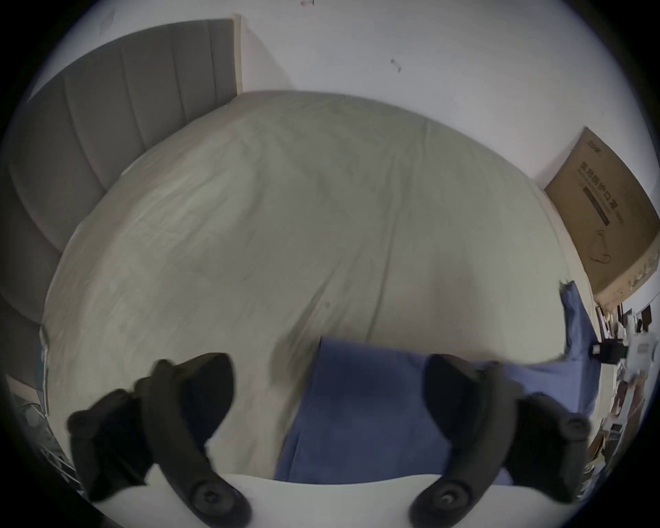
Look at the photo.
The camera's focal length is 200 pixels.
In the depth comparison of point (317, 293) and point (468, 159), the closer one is point (317, 293).
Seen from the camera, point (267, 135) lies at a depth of 283 millimetres.
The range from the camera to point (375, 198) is 216 millimetres.
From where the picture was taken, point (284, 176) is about 221 millimetres away.
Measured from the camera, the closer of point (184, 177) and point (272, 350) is point (272, 350).
